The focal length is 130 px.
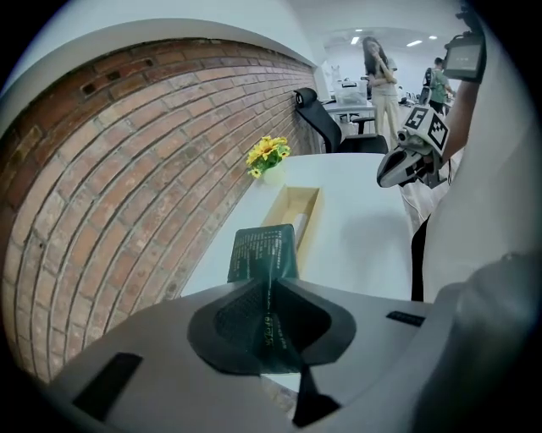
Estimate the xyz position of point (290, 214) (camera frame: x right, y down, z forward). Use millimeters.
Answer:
(69, -8, 405)

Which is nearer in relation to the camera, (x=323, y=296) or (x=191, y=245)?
(x=323, y=296)

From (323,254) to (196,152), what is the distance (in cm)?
48.6

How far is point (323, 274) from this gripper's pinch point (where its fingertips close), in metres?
0.20

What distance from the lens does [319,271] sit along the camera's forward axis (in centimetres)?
26.9

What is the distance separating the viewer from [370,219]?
0.956 ft

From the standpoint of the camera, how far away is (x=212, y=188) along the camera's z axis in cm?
44.1

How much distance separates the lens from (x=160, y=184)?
290mm

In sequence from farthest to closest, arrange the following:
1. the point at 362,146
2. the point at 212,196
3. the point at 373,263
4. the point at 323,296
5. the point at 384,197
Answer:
1. the point at 362,146
2. the point at 212,196
3. the point at 384,197
4. the point at 373,263
5. the point at 323,296

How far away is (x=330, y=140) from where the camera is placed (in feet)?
3.20

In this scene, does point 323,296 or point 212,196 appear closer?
point 323,296

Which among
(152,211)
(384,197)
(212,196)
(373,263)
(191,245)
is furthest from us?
(212,196)

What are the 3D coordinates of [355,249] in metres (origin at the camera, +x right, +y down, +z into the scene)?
(0.203, 0.078, 0.265)

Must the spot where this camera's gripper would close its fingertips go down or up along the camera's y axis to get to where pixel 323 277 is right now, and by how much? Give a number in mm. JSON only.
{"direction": "down", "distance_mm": 82}

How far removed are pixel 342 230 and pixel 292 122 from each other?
3.447 ft

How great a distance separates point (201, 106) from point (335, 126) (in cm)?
130.5

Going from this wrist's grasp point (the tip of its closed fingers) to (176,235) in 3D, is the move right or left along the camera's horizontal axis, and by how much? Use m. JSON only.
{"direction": "left", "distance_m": 0.295}

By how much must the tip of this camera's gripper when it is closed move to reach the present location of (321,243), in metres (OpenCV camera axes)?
(0.125, 0.014, 0.199)

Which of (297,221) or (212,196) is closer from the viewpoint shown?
(297,221)

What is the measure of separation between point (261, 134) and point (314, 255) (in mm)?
658

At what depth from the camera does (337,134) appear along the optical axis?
1087 mm

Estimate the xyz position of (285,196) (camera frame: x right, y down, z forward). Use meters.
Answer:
(0.051, -0.063, 0.392)

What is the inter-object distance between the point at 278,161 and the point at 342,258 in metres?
0.41

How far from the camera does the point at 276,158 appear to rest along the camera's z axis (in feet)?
1.55

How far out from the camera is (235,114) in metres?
0.47

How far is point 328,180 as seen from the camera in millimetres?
437

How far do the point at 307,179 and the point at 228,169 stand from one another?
12.61 inches
